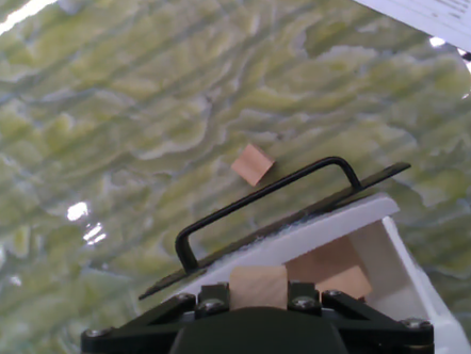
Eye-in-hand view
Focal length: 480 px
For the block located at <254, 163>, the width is 3 cm.
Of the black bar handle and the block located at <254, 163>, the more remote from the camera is the block.
